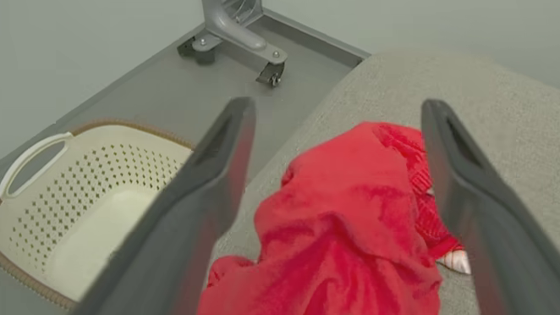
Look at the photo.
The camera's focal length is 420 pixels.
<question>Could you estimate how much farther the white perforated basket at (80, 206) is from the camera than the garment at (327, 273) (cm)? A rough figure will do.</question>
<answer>50</answer>
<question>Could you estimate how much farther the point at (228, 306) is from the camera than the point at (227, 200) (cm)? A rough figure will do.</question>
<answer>15</answer>
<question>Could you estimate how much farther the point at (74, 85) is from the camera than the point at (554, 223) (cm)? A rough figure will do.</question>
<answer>44</answer>
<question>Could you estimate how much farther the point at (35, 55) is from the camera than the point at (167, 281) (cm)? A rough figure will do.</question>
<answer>59</answer>
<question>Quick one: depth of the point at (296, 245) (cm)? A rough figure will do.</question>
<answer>22</answer>
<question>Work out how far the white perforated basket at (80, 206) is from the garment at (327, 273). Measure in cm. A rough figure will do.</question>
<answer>61</answer>
